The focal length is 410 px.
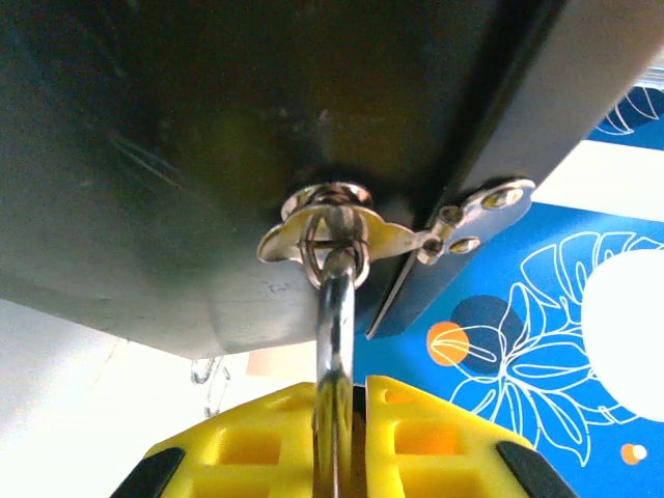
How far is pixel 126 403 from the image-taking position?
8.78 inches

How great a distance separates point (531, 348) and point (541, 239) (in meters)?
0.159

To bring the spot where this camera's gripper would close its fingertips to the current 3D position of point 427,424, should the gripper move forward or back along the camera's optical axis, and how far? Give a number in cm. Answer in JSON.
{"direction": "back", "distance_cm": 2.3}

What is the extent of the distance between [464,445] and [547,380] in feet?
1.937

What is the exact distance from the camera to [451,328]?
1.901 feet

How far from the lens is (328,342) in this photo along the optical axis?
62mm

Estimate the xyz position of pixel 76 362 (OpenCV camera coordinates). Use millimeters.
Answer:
(-111, 49, 175)

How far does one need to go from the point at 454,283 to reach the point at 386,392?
535 millimetres

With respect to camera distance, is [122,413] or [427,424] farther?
[122,413]

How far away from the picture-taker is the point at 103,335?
7.56 inches

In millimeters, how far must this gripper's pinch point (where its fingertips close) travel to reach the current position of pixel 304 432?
26

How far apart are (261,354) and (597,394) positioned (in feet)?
1.542

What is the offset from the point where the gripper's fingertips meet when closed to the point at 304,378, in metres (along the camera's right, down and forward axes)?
(-0.041, 0.146, 0.474)

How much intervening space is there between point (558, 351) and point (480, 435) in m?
0.596

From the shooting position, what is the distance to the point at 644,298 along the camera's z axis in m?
0.583

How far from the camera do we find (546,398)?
56.0 cm

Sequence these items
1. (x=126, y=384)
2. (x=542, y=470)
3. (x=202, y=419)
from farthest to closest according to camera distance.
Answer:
(x=202, y=419)
(x=126, y=384)
(x=542, y=470)

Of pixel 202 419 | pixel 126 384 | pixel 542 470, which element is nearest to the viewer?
pixel 542 470

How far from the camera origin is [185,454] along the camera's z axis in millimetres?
61

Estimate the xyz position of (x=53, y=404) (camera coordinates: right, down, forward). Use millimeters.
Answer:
(-114, 63, 164)

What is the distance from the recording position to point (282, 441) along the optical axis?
6.6 cm

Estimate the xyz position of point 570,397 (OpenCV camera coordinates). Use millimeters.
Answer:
(329, 207, 560)

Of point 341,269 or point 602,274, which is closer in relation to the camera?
point 341,269

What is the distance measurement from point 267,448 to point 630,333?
67.3cm

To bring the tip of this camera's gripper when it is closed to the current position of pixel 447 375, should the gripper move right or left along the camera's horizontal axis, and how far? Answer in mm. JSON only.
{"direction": "right", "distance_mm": 159}

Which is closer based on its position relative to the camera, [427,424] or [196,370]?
[427,424]

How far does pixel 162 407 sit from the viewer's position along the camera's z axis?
271 mm
